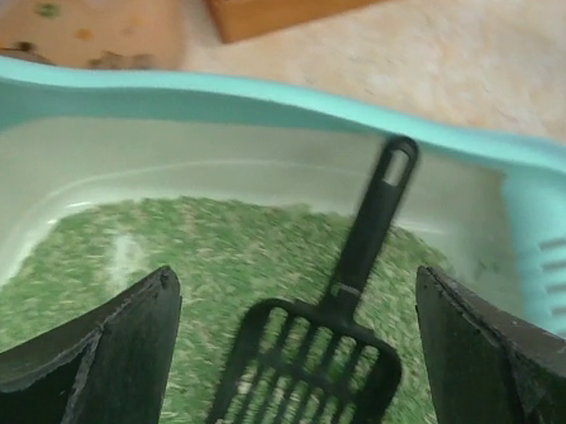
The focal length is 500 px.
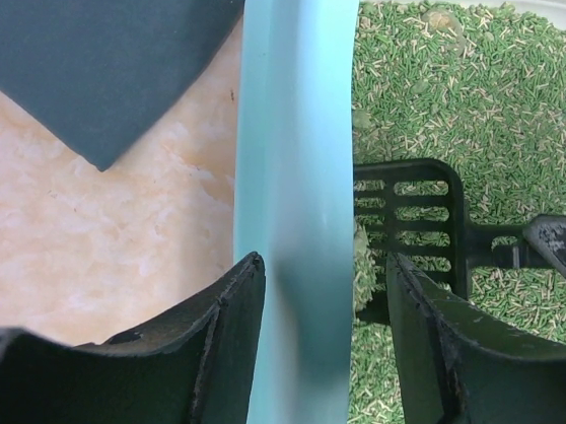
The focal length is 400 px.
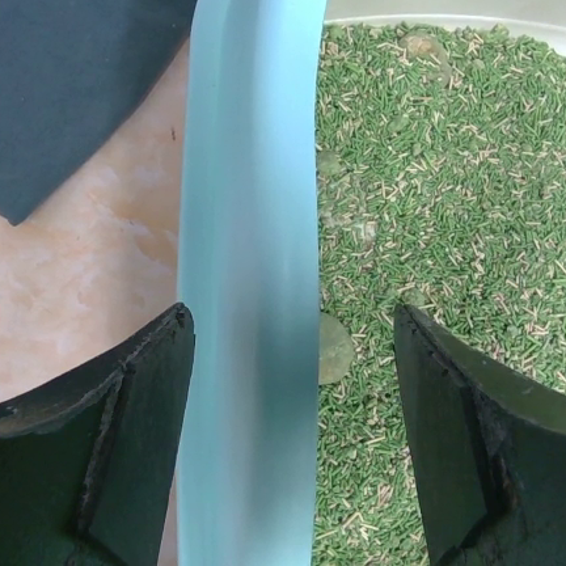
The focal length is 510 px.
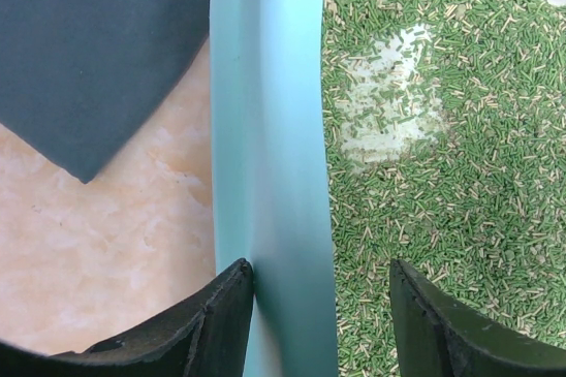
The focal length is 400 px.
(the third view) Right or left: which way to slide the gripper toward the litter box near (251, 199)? left
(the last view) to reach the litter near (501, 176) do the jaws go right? yes
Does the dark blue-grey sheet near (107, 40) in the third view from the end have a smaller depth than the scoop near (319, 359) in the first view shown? yes
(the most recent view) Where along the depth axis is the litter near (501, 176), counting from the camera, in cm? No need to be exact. 27 centimeters
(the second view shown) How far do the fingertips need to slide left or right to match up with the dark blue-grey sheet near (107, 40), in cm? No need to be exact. left by 13 centimeters
